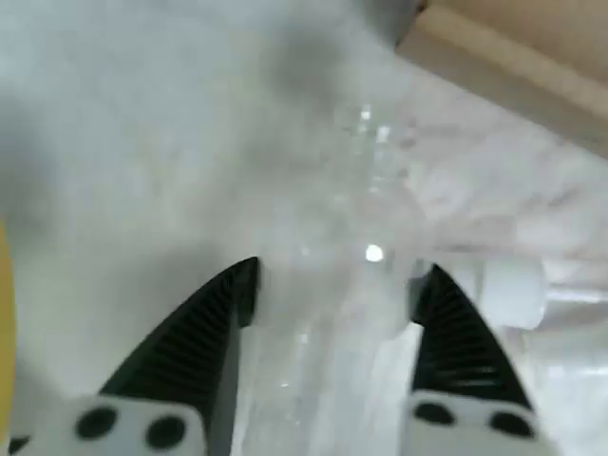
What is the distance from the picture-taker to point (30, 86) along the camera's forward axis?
0.140 metres

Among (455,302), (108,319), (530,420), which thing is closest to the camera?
(530,420)

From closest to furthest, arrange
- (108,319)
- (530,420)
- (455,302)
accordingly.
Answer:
(530,420) → (455,302) → (108,319)

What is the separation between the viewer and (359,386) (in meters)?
0.160

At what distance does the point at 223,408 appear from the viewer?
9.2 cm

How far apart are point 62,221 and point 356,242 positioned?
10.4 cm

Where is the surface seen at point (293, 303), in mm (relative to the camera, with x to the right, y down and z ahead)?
(-7, 27, 154)

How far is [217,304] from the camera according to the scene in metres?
0.113

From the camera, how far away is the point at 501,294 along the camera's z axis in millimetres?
141

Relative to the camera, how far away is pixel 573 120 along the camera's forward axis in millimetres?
121

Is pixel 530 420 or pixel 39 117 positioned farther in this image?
pixel 39 117

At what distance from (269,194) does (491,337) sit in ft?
0.260

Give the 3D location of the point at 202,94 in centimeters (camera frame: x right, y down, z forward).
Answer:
(-3.5, -4.2, 13.4)

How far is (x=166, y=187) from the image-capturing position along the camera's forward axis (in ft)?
0.471

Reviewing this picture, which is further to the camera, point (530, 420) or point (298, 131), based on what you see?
point (298, 131)

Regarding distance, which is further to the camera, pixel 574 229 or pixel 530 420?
pixel 574 229

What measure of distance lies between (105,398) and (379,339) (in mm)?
98

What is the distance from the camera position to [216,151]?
0.454 feet

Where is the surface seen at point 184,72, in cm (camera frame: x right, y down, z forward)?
(-4.0, -4.8, 13.3)

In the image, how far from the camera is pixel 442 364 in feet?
0.308

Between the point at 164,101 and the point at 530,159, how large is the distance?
11.6 cm

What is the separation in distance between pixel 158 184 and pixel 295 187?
46 mm

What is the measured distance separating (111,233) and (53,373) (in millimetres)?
67
